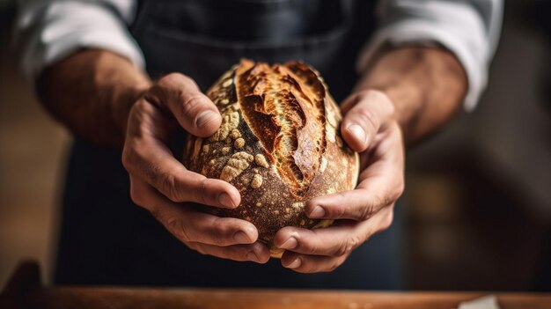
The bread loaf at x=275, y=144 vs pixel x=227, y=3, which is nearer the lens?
bread loaf at x=275, y=144

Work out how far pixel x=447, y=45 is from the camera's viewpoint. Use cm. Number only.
83.9

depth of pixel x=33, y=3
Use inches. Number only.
33.9

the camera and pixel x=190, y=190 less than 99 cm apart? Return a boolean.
true

